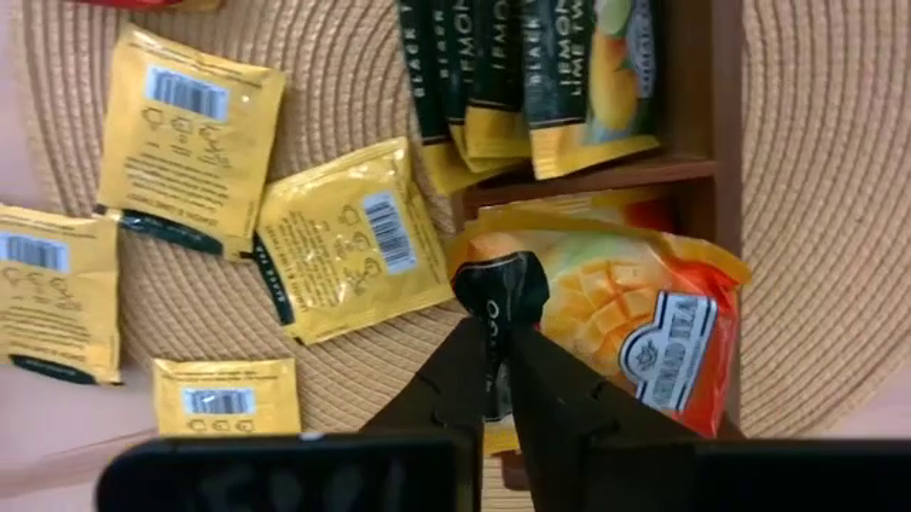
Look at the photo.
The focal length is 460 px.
gripper move toward the brown tray at 726,155: 6.4 cm to the right, 3.9 cm up, 3.2 cm forward
gripper move toward the orange sachet at 641,322: 2.7 cm to the right, 1.1 cm up, 1.2 cm back
